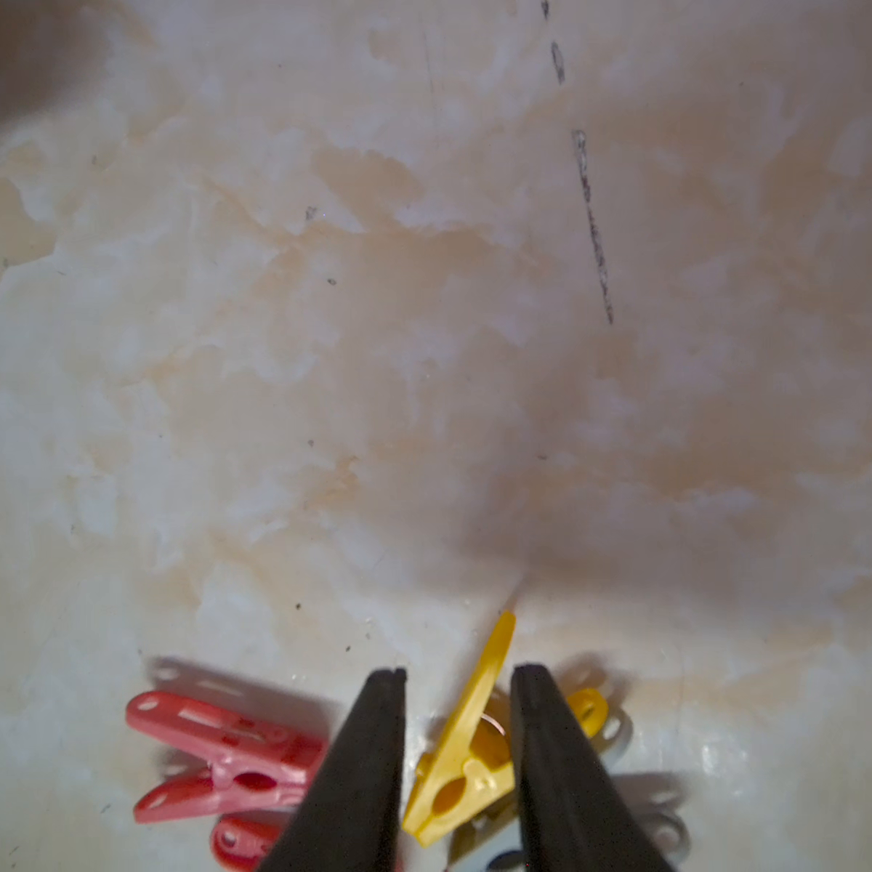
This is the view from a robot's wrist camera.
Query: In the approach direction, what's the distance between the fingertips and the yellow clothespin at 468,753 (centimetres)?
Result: Around 1.1 centimetres.
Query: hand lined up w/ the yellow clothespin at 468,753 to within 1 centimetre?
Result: No.
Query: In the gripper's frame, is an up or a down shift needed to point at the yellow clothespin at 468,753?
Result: Down.
